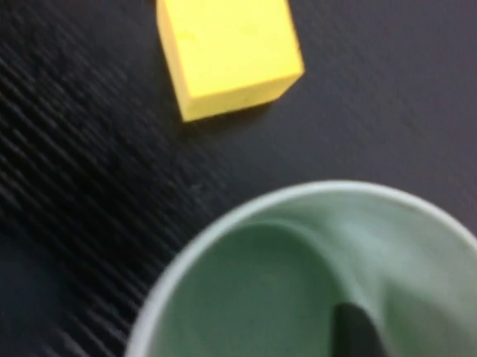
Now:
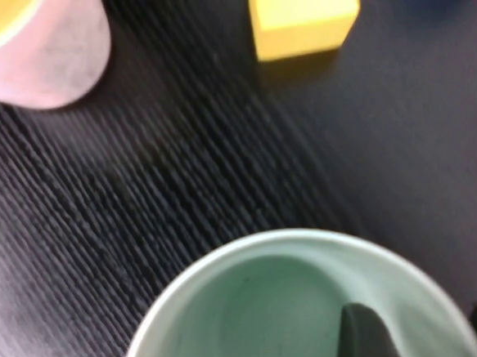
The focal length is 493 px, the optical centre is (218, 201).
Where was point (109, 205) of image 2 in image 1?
out of view
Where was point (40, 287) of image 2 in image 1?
out of view
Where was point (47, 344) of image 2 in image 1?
out of view
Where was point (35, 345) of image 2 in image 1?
out of view
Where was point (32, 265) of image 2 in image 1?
out of view
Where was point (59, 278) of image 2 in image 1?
out of view
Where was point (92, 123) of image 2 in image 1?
out of view
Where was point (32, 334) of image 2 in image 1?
out of view
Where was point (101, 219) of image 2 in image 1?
out of view
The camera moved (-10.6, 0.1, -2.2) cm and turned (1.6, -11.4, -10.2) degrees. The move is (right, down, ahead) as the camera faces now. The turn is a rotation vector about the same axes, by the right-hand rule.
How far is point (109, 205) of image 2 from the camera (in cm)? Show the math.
In image 1: out of view, so can't triangulate
Depth ≈ 22.6 cm
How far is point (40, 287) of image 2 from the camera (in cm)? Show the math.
In image 1: out of view, so can't triangulate
Depth ≈ 22.6 cm
